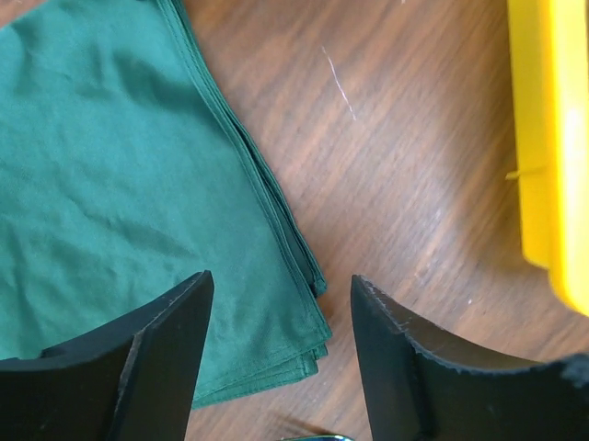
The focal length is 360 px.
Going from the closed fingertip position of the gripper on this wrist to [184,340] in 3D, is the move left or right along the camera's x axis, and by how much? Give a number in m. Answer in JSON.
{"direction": "left", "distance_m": 0.028}

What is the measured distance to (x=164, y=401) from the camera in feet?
0.313

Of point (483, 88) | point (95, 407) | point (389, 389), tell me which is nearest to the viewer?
point (95, 407)

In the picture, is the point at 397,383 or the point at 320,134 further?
the point at 320,134

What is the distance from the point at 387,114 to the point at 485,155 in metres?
0.059

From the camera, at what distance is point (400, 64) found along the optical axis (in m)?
0.203

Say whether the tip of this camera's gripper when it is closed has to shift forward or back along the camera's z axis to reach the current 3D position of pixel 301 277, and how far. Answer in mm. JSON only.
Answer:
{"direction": "forward", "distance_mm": 57}

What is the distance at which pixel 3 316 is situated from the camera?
0.230m

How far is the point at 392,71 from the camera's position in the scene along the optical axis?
8.00 inches

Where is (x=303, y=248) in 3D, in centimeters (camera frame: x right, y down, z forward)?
(0.2, 1.4, 20.8)

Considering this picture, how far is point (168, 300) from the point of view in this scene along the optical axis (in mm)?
109

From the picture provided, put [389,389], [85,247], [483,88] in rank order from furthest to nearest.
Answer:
[85,247], [483,88], [389,389]

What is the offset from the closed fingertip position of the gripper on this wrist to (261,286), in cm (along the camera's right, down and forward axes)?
(-1.5, 1.3, 6.5)

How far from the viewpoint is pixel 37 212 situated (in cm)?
22.6

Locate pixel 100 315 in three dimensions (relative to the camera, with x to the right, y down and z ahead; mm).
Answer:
(-126, 58, 224)

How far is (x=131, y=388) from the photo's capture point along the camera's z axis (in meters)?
0.076

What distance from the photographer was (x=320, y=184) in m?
0.210

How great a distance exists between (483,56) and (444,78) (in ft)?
0.078

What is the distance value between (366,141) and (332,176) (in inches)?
1.10

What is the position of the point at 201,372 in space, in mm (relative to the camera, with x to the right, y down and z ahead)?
(-60, 91, 217)

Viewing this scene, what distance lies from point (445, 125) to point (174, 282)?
0.184 metres

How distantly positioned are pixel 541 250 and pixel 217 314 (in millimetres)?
179

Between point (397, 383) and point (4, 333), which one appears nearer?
point (397, 383)

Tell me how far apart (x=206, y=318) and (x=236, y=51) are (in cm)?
15.7

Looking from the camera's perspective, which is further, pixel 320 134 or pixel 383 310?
pixel 320 134

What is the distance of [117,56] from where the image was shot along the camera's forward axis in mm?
216

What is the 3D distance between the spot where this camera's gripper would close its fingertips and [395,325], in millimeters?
65
